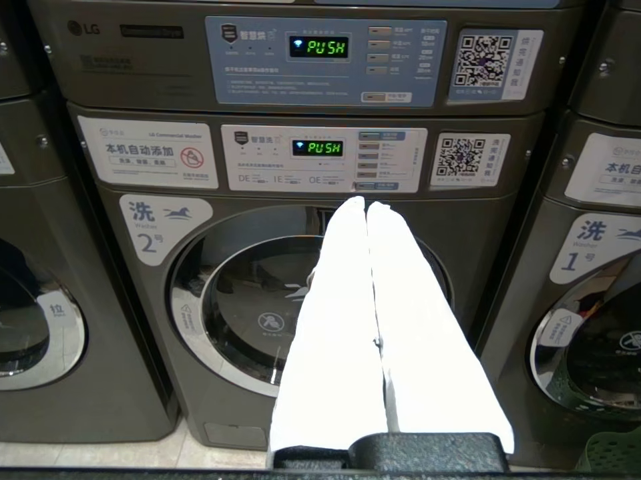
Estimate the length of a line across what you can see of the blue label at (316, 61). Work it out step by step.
Actual size ≈ 27.7 cm
Opposite edges: (211, 60), (439, 64)
Size in the image = √((439 - 211)² + (64 - 60)²) = 228 px
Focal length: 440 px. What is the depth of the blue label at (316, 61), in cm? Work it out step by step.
Depth = focal length × actual size / size in the image = 440 × 27.7 / 228 = 53.5 cm
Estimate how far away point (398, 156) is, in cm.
61.8
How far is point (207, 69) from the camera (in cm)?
54.0
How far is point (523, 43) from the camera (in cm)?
52.9
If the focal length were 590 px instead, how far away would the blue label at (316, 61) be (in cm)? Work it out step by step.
Depth = focal length × actual size / size in the image = 590 × 27.7 / 228 = 71.7 cm
